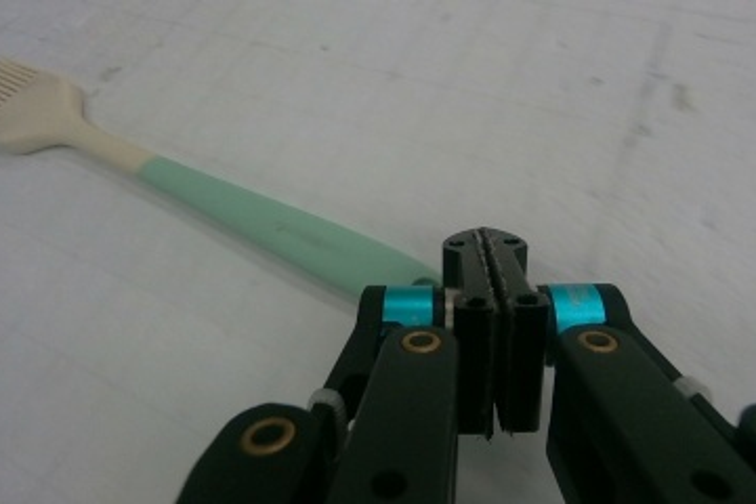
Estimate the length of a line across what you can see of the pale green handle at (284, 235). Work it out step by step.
True size: about 1.4 cm
Edge pixels: (277, 253), (296, 208)
Apparent size = sqrt((296 - 277)^2 + (253 - 208)^2) = 49 px
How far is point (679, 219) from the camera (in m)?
0.117
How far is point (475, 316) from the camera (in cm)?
7.3
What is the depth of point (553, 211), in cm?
12.2
